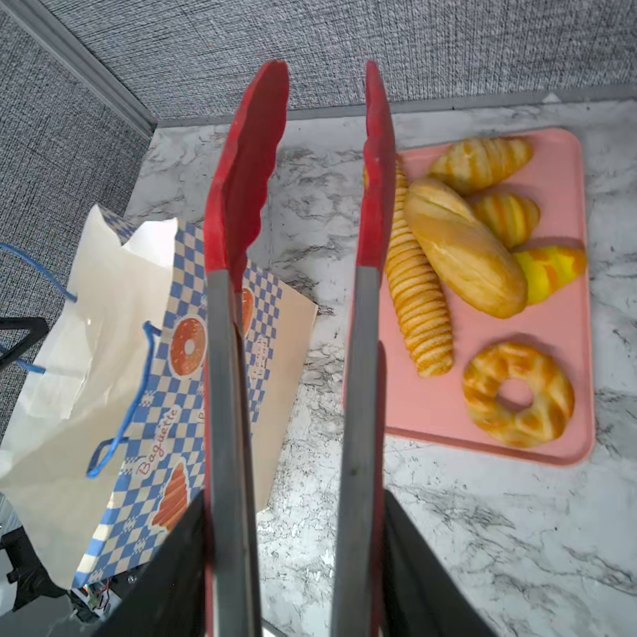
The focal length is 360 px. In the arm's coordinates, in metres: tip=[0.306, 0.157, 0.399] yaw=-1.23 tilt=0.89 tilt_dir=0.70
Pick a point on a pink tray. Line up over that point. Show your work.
Pink tray: at (425, 405)
Where the gripper would land: (292, 509)
Offset right in the picture ≈ 0.013 m
Offset up in the picture ≈ 0.058 m
Picture right, in the arm's axes = (cos(yaw), sin(yaw)) = (cos(-1.23), sin(-1.23)) = (0.334, -0.942)
Picture up, in the arm's axes = (-sin(yaw), cos(yaw)) = (0.942, 0.334)
Move = offset right * picture right + offset up * picture up = 0.013 * (0.334, -0.942) + 0.058 * (0.942, 0.334) = (0.059, 0.007) m
Goal = tip + move = (0.306, 0.157) + (0.059, 0.007) = (0.365, 0.164) m
Length of the move = sqrt(0.059^2 + 0.007^2) = 0.059 m
Lined up before the move (within 0.02 m)? 0.059 >= 0.02, so no
